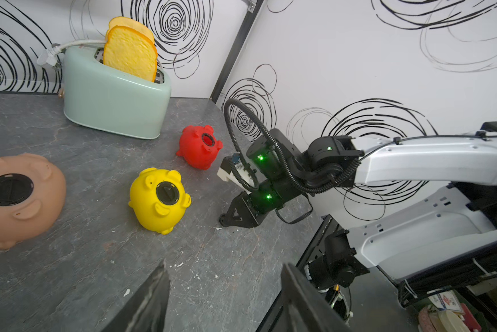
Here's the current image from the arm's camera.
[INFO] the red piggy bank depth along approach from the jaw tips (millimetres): 414
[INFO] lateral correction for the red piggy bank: left
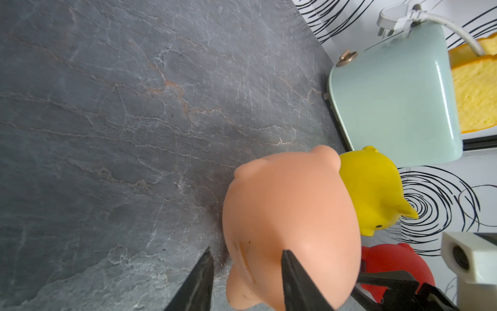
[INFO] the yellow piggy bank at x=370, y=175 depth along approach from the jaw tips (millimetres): 136
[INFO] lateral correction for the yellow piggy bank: right
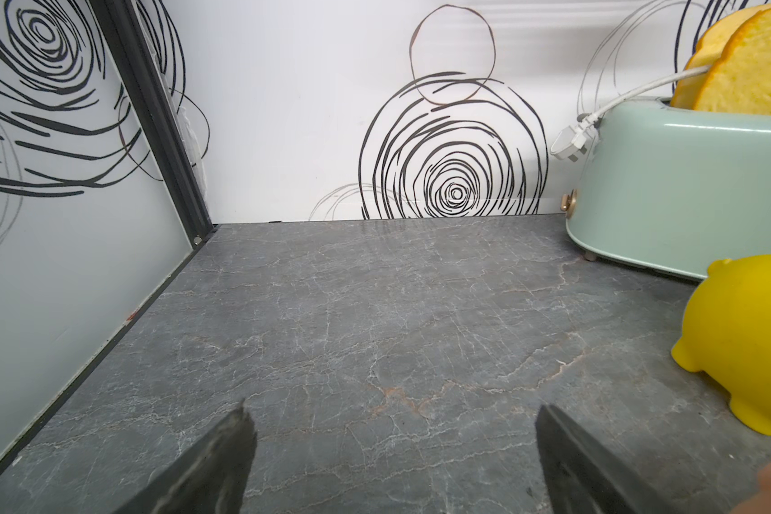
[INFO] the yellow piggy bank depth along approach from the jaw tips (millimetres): 95
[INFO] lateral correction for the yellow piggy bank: right
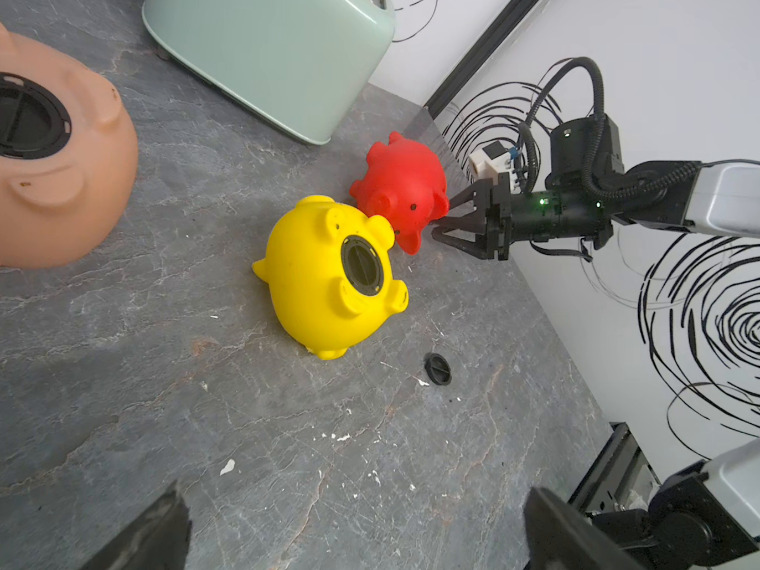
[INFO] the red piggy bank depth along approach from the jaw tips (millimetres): 369
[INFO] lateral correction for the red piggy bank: right
